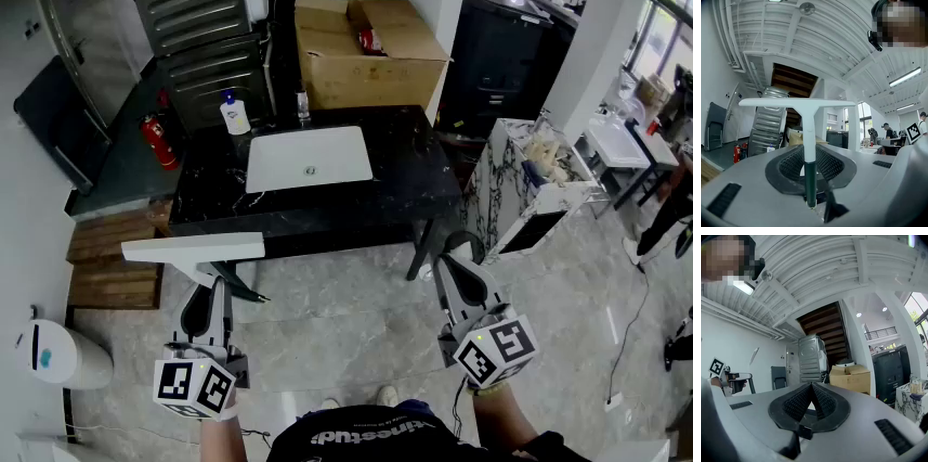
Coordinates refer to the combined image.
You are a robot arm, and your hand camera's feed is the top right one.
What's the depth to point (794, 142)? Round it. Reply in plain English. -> About 0.9 m from the camera.
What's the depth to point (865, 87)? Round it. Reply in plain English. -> About 2.2 m from the camera.
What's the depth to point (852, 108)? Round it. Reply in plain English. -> About 1.8 m from the camera.
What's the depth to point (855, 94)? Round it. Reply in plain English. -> About 1.9 m from the camera.
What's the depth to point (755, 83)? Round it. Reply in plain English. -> About 1.7 m from the camera.
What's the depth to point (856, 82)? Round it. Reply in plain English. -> About 2.0 m from the camera.
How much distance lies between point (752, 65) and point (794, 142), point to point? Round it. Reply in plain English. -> Around 2.0 m, point to point.
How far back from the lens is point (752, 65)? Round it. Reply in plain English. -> It's about 1.0 m away.
